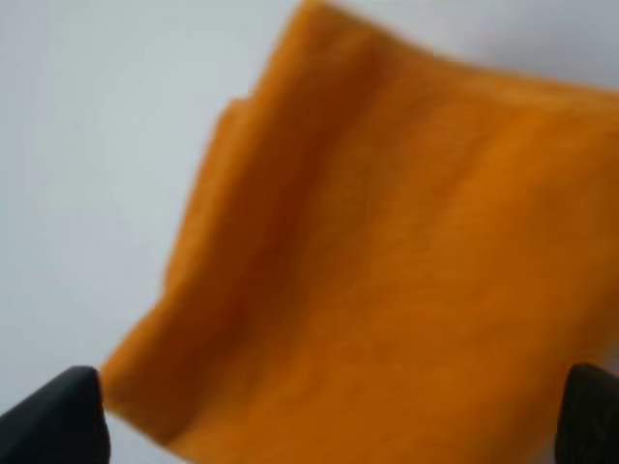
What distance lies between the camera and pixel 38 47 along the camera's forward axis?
0.409 meters

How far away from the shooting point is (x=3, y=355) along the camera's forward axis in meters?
0.441

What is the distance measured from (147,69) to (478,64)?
201mm

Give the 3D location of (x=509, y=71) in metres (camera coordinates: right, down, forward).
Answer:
(0.071, -0.059, 0.215)

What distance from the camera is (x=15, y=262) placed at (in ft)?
1.405

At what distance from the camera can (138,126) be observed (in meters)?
0.345

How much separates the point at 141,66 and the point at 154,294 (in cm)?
13.3

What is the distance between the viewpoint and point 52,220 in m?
0.399

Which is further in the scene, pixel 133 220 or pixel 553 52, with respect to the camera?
pixel 133 220

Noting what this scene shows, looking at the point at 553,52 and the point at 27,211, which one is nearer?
the point at 553,52

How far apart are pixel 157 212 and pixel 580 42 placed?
230mm

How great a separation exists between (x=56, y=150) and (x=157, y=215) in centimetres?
11.1

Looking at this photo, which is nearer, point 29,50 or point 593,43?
point 593,43

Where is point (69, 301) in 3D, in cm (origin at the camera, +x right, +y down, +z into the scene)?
(-15.9, 4.4, 38.8)

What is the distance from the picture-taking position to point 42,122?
407mm

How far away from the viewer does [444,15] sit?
0.771 feet

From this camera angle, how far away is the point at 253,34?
0.293m
